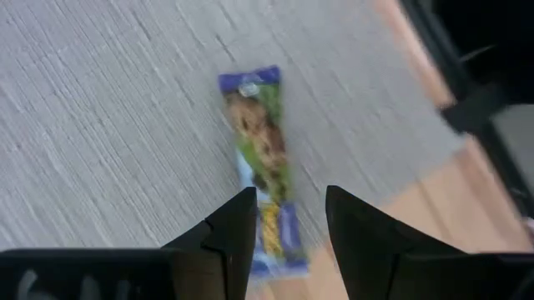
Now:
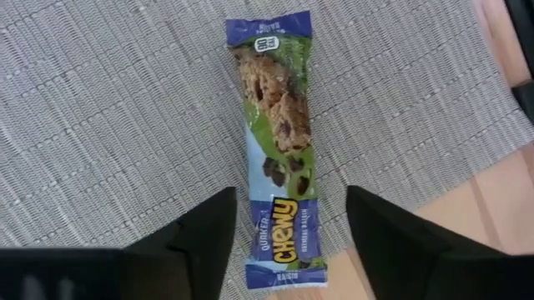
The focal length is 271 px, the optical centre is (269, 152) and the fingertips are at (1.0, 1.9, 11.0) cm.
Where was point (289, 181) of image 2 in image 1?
[273, 190]
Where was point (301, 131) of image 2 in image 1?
[279, 152]
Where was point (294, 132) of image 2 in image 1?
[274, 153]
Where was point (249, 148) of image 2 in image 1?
[240, 166]
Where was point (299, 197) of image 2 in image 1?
[281, 202]
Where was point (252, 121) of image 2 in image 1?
[241, 146]
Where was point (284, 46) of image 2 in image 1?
[261, 90]
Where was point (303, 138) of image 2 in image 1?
[281, 157]
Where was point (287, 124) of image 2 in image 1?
[268, 147]
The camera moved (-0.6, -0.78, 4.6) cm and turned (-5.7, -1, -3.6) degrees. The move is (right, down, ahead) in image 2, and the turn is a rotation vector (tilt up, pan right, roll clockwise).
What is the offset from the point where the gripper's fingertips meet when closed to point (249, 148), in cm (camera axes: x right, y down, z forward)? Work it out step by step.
Same point in image 1: (240, 166)
Lens distortion: small
Without the rotation = (240, 166) rotated by (5.7, 1, 3.6) degrees = (245, 137)
Parallax in y = 137 - 148 = -11 px
Pixels from centre = 137 - 152 = -15 px
Depth = (focal length · move down - pixels from centre · move ahead) / parallax = (271 · (-0.78) - (-15) · 4.6) / (-11) = (-211.38 - (-69)) / (-11) = -142.38 / (-11) = 12.9 cm
Right of the camera = (x - centre x) · depth / focal length = (249 - 269) · 12.9 / 271 = -1.0 cm
Down from the camera = (y - centre y) · depth / focal length = (148 - 152) · 12.9 / 271 = -0.2 cm
From the fingertips = (right, down, depth) - fingertips = (-1.0, -0.2, 12.9) - (1.0, 1.9, 11.0) = (-2.0, -2.1, 1.9) cm
Between the fingers? no
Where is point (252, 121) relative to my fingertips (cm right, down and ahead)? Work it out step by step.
Same point in image 1: (241, 146)
Lens distortion: small
Without the rotation = (241, 146) rotated by (5.7, 1, 3.6) degrees = (247, 117)
Parallax in x = 247 - 252 = -5 px, too small to triangulate
Depth by eye ≈ 13.1 cm
Right of the camera = (x - centre x) · depth / focal length = (252 - 269) · 13.1 / 271 = -0.8 cm
Down from the camera = (y - centre y) · depth / focal length = (121 - 152) · 13.1 / 271 = -1.5 cm
From the fingertips = (right, down, depth) - fingertips = (-0.8, -1.5, 13.1) - (1.0, 1.9, 11.0) = (-1.8, -3.4, 2.1) cm
Between the fingers? no
